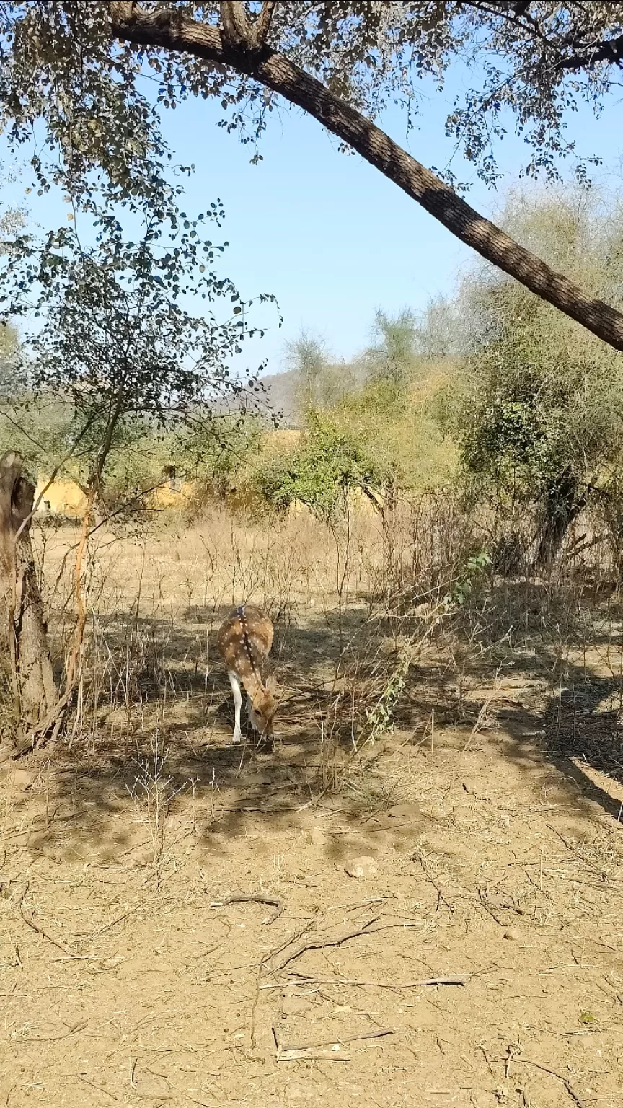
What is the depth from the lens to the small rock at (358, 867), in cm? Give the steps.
Opposite edges: (343, 867), (377, 867)
Actual span across the view ≈ 16.4 cm
Apparent span = 377 - 343 = 34 px
Focal length ≈ 820 px
Distance = focal length * actual span / apparent span = 820 * 16.4 / 34 = 395.5 cm
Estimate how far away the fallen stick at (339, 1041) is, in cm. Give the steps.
Opposite edges: (272, 1031), (393, 1033)
Actual span across the view ≈ 41.5 cm
Apparent span = sqrt((393 - 272)^2 + (1033 - 1031)^2) = 121 px
Distance = focal length * actual span / apparent span = 820 * 41.5 / 121 = 281.2 cm
